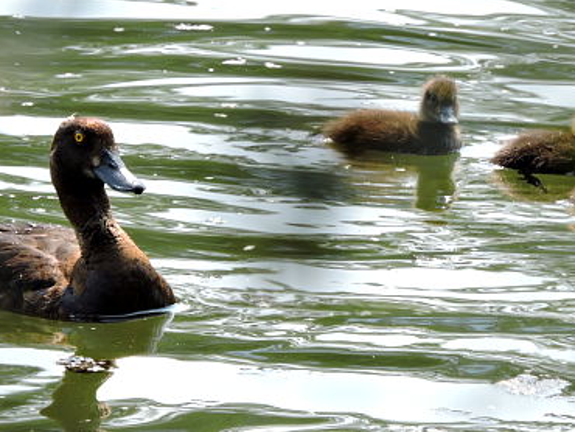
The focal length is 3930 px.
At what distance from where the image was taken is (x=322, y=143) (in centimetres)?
1137

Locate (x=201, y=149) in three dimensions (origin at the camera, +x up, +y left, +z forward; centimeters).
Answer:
(30, 39, 1771)

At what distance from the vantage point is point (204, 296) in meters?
13.9

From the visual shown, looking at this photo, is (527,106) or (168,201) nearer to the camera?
(168,201)

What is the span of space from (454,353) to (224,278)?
1982mm

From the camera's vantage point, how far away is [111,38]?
2163 centimetres

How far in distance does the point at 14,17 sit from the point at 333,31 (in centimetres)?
1606

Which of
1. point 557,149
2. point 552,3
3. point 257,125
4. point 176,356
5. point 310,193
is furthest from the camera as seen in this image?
point 552,3

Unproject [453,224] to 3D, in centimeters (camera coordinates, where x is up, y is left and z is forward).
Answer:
(-3, -68, 1607)

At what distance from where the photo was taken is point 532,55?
21738 mm

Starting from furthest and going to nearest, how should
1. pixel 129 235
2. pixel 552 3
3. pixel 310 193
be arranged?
pixel 552 3 → pixel 129 235 → pixel 310 193

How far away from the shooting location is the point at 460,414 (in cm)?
1122

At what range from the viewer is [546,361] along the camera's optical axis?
1228cm

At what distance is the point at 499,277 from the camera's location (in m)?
14.3

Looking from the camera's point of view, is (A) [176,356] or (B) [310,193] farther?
(A) [176,356]

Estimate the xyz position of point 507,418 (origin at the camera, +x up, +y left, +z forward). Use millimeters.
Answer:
(-573, -622, 11098)

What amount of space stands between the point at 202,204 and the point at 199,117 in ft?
8.67

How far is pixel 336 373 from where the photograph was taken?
12.0 m

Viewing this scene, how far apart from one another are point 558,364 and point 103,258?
2161 mm

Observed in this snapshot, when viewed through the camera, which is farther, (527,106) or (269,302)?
(527,106)

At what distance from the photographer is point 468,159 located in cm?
1882

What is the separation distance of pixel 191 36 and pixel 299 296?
805cm

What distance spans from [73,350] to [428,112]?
5.74m
